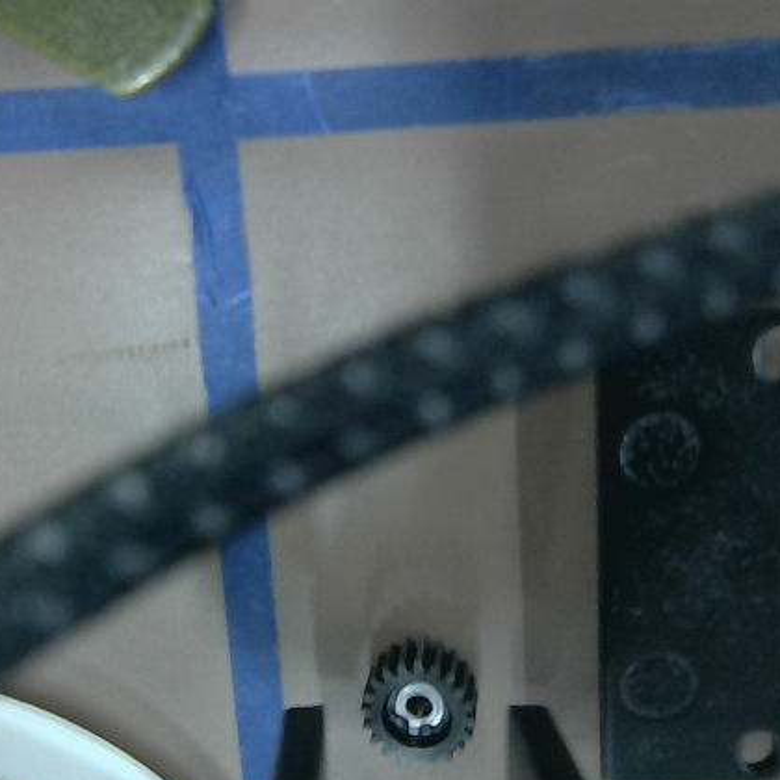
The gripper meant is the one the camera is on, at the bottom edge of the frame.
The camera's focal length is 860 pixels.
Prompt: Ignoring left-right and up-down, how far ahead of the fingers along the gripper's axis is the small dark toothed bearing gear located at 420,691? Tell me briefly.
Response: Something like 0.006 m.

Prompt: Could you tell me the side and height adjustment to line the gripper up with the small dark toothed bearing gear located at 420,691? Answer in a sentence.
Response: 0.001 m to the right and 0.010 m up should do it.

